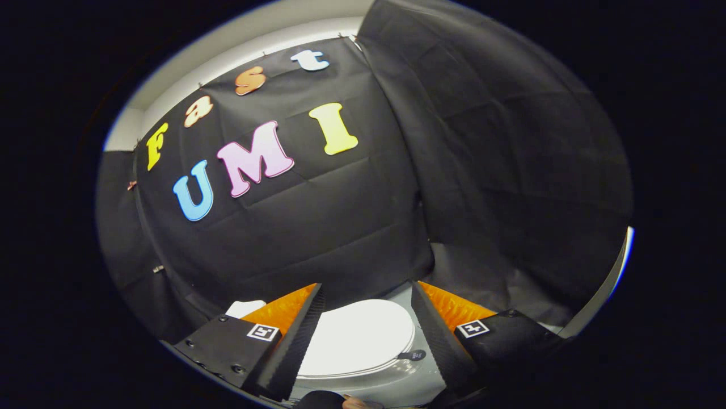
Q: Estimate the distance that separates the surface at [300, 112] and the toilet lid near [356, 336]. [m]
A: Somewhere around 1.124 m.
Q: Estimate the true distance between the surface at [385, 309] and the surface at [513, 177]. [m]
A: Around 0.682 m, point to point.
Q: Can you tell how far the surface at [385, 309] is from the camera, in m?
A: Looks like 0.538 m.
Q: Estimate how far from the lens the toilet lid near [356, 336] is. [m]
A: 0.453 m, roughly.
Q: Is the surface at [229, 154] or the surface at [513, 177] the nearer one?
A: The surface at [513, 177] is nearer the lens.
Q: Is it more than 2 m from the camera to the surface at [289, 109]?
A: No
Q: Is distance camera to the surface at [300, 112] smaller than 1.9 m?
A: Yes
